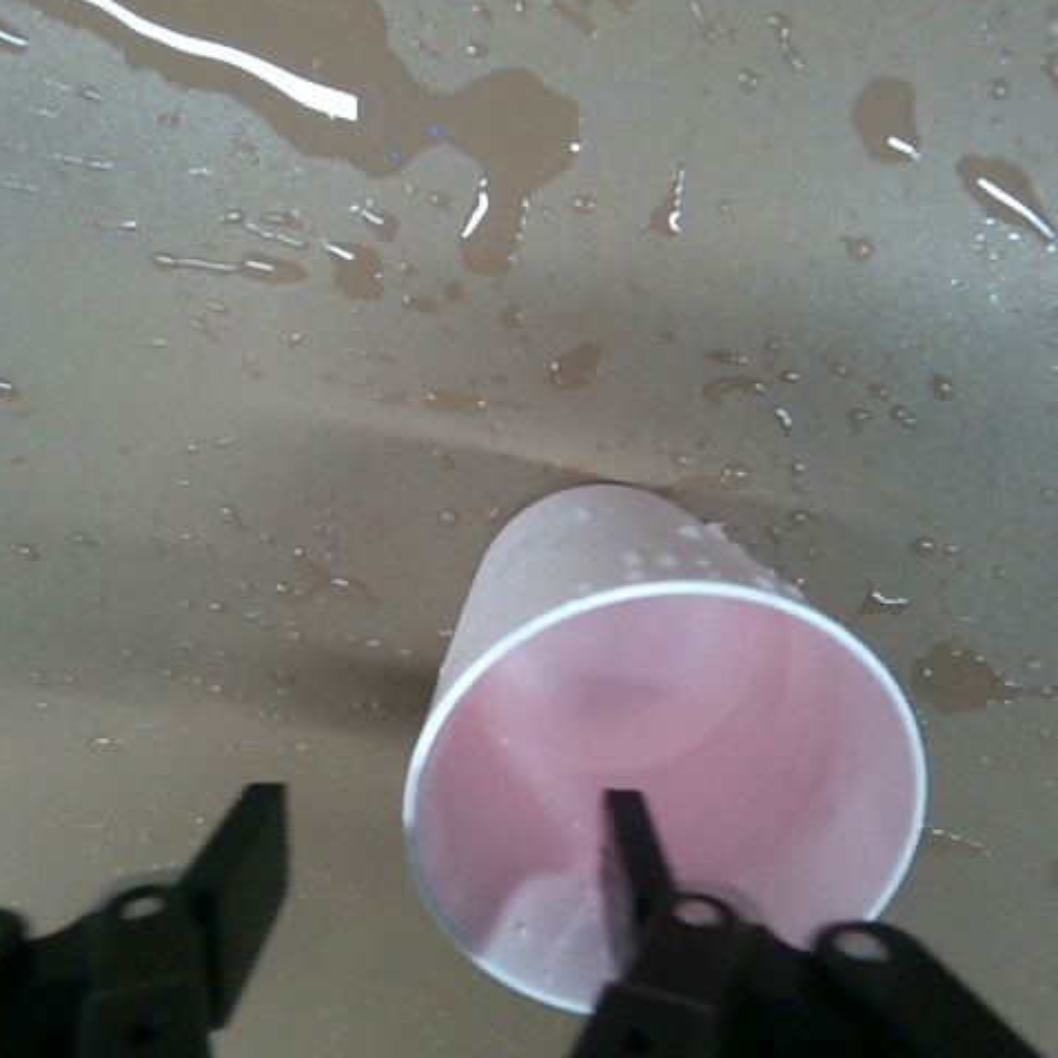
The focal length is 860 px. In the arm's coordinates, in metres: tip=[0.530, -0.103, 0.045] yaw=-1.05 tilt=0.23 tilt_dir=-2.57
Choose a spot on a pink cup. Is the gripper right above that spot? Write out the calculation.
Pink cup: at (626, 653)
Where the gripper would land: (452, 715)
Gap right in the picture ≈ 0.043 m
Gap up in the picture ≈ 0.018 m
Picture right, in the arm's axes = (cos(yaw), sin(yaw)) = (cos(-1.05), sin(-1.05)) = (0.498, -0.867)
Picture up, in the arm's axes = (-sin(yaw), cos(yaw)) = (0.867, 0.498)
Move = gap right * picture right + gap up * picture up = 0.043 * (0.498, -0.867) + 0.018 * (0.867, 0.498) = (0.037, -0.028) m
Goal = tip + move = (0.530, -0.103) + (0.037, -0.028) = (0.567, -0.131) m
Length of the move = sqrt(0.037^2 + (-0.028)^2) = 0.046 m
Lined up (within 0.02 m)? 0.046 >= 0.02, so no
